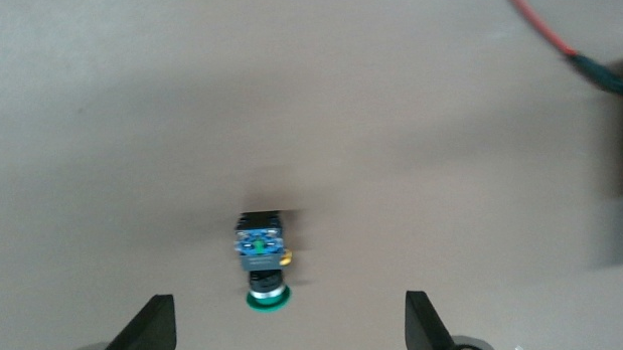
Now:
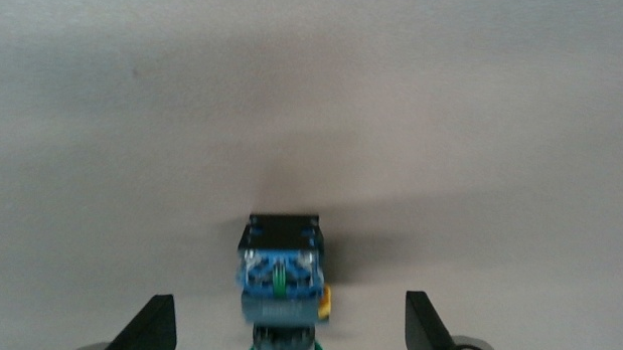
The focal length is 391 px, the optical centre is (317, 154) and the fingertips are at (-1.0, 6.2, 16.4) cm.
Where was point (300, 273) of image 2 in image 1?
[270, 240]
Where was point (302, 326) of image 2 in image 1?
[275, 269]
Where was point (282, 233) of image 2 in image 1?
[259, 221]
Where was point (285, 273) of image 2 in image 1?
[262, 241]
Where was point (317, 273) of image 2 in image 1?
[279, 239]
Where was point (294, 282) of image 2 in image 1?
[268, 245]
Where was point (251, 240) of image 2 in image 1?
[241, 226]
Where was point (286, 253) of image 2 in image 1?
[262, 230]
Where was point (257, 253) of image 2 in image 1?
[245, 232]
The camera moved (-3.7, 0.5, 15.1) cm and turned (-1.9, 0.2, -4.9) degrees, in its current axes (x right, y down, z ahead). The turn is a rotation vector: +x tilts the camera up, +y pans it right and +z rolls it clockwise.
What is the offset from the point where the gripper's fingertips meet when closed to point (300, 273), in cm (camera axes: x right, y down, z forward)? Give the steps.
Match in image 1: (270, 240)
Lens distortion: small
With the camera's turn undone = (270, 240) rotated by (1.9, -0.2, 4.9) degrees = (262, 222)
Shift in y = 222 - 273 = -51 px
Pixels from centre = 222 - 154 = 68 px
Depth = (focal length * move down - pixels from centre * move ahead) / shift = (391 * 0.5 - 68 * 15.1) / (-51) = (195.5 - 1026.8) / (-51) = -831.3 / (-51) = 16.3 cm
Right of the camera = (x - centre x) * depth / focal length = (300 - 317) * 16.3 / 391 = -0.7 cm
Down from the camera = (y - centre y) * depth / focal length = (273 - 154) * 16.3 / 391 = 5.0 cm
From the fingertips = (right, down, depth) - fingertips = (-0.7, 5.0, 16.3) - (-1.0, 6.2, 16.4) = (0.3, -1.2, -0.1) cm
Would the fingertips close on that exact spot? maybe
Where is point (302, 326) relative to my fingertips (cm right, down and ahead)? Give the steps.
Match in image 1: (275, 269)
Lens distortion: small
With the camera's turn undone = (275, 269) rotated by (1.9, -0.2, 4.9) degrees = (265, 251)
Shift in y = 251 - 326 = -75 px
Pixels from centre = 251 - 154 = 97 px
Depth = (focal length * move down - pixels from centre * move ahead) / shift = (391 * 0.5 - 97 * 15.1) / (-75) = (195.5 - 1464.7) / (-75) = -1269.2 / (-75) = 16.9 cm
Right of the camera = (x - centre x) * depth / focal length = (302 - 317) * 16.9 / 391 = -0.6 cm
Down from the camera = (y - centre y) * depth / focal length = (326 - 154) * 16.9 / 391 = 7.4 cm
From the fingertips = (right, down, depth) - fingertips = (-0.6, 7.4, 16.9) - (-1.0, 6.2, 16.4) = (0.4, 1.2, 0.5) cm
Would the fingertips close on that exact spot? maybe
